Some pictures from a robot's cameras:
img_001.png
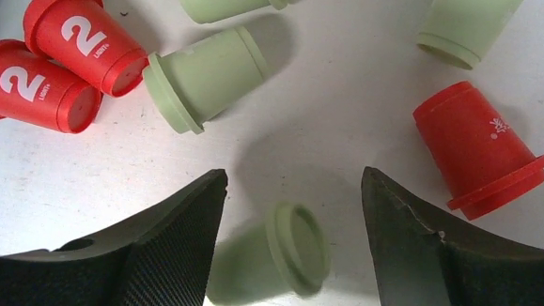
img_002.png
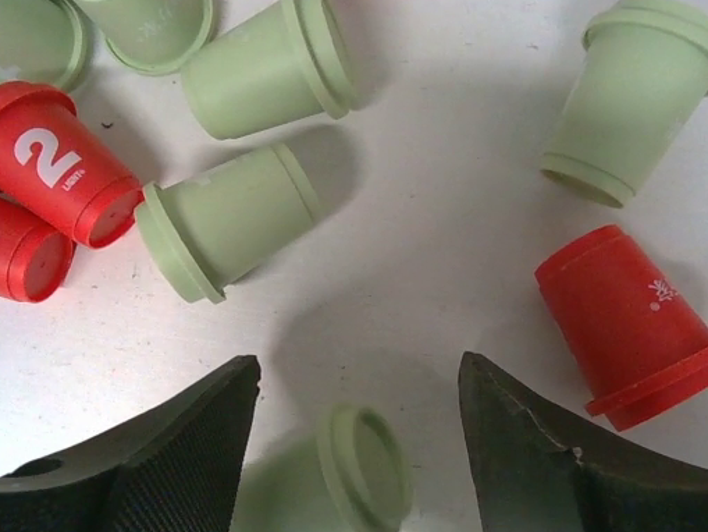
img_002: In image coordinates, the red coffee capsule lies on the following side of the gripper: left.
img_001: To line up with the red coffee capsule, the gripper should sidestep left.
